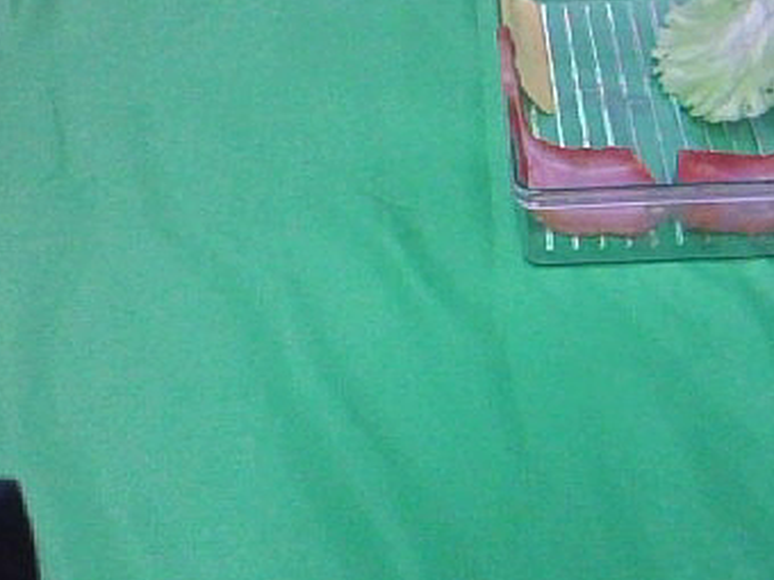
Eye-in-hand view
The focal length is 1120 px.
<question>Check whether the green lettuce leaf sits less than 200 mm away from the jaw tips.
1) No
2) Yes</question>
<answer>1) No</answer>
